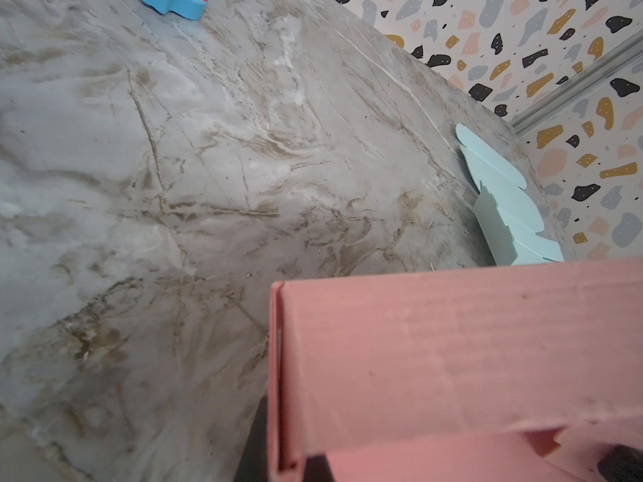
1. Which is closer to where the photo was taken from, the point at (361, 327) or the point at (382, 187)?
a. the point at (382, 187)
b. the point at (361, 327)
b. the point at (361, 327)
2. Which is closer to where the photo was taken from, the point at (373, 284) or the point at (88, 208)?
a. the point at (88, 208)
b. the point at (373, 284)
b. the point at (373, 284)
3. Which is closer to where the photo was taken from, the point at (632, 330) or the point at (182, 438)?
a. the point at (182, 438)
b. the point at (632, 330)
b. the point at (632, 330)
4. Please determine how far apart the point at (382, 187) and the point at (632, 330) are.
a. 162 mm
b. 400 mm
c. 254 mm
d. 103 mm
c. 254 mm
5. What is the distance between the point at (182, 438) and the point at (513, 273), measured point to point?
a. 146 mm
b. 77 mm
a. 146 mm
6. Depth of the point at (513, 273) from the viewer?
a. 85 mm
b. 61 mm
c. 43 mm
a. 85 mm
7. Measure the straight-line distance from the point at (373, 284) to the point at (88, 208).
a. 66 mm
b. 100 mm
c. 229 mm
d. 151 mm
d. 151 mm
